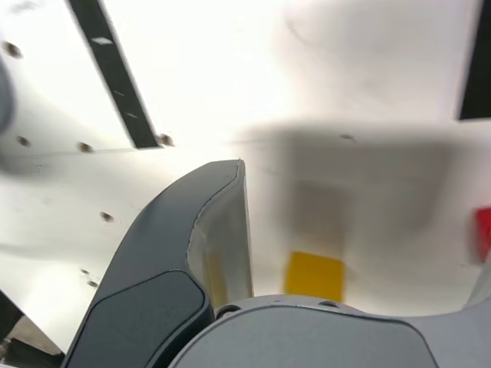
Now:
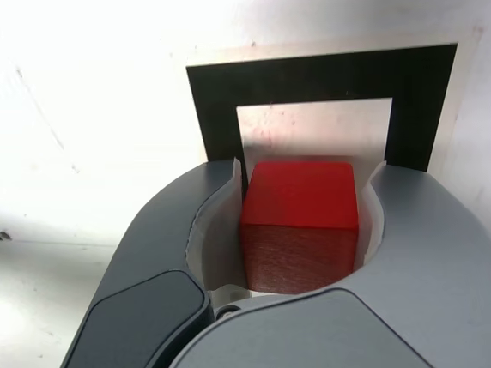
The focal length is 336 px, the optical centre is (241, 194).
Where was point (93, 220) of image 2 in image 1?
[287, 102]
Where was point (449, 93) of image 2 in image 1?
out of view
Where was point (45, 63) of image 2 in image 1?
out of view
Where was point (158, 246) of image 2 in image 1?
on the gripper
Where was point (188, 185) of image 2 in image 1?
moved
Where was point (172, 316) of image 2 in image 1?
on the gripper
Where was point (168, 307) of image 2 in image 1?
on the gripper
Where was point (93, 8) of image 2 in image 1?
out of view
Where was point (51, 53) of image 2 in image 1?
out of view
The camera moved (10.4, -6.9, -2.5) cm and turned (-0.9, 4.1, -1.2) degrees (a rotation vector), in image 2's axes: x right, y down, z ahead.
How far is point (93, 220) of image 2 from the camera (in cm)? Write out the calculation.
Match in image 1: (287, 102)
Lens distortion: small
Without the rotation = (287, 102) rotated by (0.9, -4.1, 1.2) degrees = (265, 98)
Shift in x = 265 − 93 = 172 px
Pixels from centre = 265 − 241 = 24 px
Depth = (focal length × move right − pixels from centre × move ahead) / shift = (336 × 10.4 − 24 × (-2.5)) / 172 = (3494.4 − (-60)) / 172 = 3554.4 / 172 = 20.7 cm
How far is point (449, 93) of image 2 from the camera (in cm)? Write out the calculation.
Match in image 1: out of view, so can't triangulate
Depth by eye ≈ 12.2 cm
